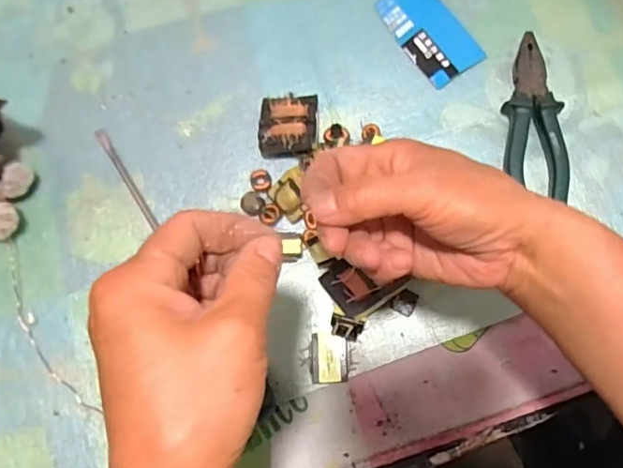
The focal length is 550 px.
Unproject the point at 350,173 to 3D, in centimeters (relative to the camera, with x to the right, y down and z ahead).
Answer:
(2.2, -3.3, 30.0)

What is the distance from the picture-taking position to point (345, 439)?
0.447m

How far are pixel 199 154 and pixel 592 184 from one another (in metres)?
0.354

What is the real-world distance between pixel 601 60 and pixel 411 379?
1.128 ft

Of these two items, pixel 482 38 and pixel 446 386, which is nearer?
pixel 446 386

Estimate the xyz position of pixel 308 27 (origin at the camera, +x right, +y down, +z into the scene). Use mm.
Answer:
(-2, -197, 524)

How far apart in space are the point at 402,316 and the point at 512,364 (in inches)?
3.91

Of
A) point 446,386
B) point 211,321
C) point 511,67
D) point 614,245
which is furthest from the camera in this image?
point 511,67

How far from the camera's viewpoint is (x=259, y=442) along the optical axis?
17.86 inches

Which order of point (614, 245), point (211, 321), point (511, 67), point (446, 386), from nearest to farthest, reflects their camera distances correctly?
point (211, 321) → point (614, 245) → point (446, 386) → point (511, 67)

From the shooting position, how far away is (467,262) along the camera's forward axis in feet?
0.939

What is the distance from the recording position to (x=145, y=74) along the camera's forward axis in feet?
1.756

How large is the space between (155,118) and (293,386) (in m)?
0.270

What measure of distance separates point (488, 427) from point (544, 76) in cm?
30.9

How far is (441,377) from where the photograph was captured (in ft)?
1.459

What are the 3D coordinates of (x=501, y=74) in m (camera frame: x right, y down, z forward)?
(0.177, -0.149, 0.490)

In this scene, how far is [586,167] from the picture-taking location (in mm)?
463

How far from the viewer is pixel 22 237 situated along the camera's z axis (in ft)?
1.683

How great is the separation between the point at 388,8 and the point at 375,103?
0.315ft

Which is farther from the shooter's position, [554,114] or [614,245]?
[554,114]

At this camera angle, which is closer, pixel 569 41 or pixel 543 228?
pixel 543 228

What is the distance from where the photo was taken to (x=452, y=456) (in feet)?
1.443

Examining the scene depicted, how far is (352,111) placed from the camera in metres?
0.503
